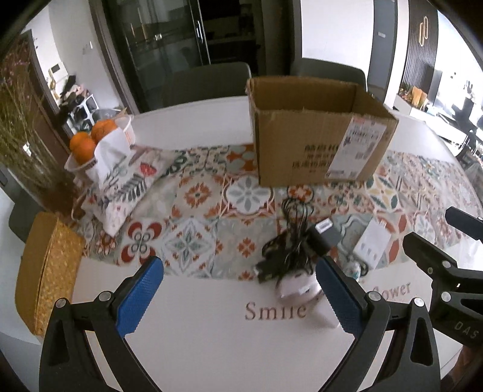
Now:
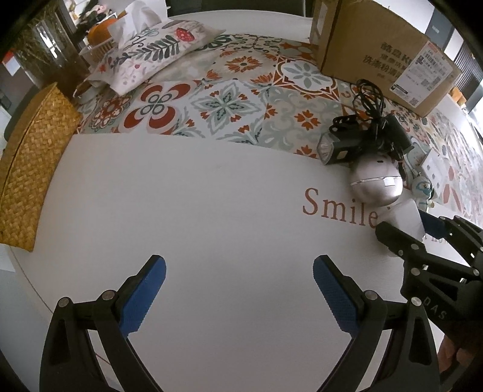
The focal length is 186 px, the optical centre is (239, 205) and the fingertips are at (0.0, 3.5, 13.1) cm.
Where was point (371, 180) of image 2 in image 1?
[289, 294]
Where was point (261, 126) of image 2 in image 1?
[213, 261]
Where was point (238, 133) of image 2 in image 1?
[198, 270]
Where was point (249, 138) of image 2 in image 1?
[206, 274]
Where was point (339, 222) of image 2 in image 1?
[272, 320]
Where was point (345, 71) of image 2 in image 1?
[279, 180]
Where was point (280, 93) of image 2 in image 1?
[226, 225]
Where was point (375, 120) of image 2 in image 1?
[293, 243]
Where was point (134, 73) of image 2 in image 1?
[118, 215]
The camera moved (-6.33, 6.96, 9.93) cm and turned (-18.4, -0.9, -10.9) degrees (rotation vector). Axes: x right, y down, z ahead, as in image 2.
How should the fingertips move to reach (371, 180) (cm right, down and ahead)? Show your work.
In image 1: (289, 294)
Lens distortion: too large to triangulate
Depth by eye ≈ 12.7 cm
Right of the camera ≈ 11.1 cm
Down from the camera ≈ -2.1 cm
From the fingertips = (right, down, depth) − fingertips = (11.1, -2.1, 12.7) − (0.0, 3.5, 13.1) = (11.1, -5.6, -0.4) cm
Between the fingers? no
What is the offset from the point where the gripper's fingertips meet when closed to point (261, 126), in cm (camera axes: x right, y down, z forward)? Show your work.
In image 1: (213, 261)
Lens distortion: too large to triangulate
Depth by eye ≈ 17.7 cm
Right of the camera ≈ 2.2 cm
Down from the camera ≈ -8.1 cm
From the fingertips = (right, down, depth) − fingertips = (2.2, -8.1, 17.7) − (0.0, 3.5, 13.1) = (2.2, -11.6, 4.6) cm
Between the fingers? no
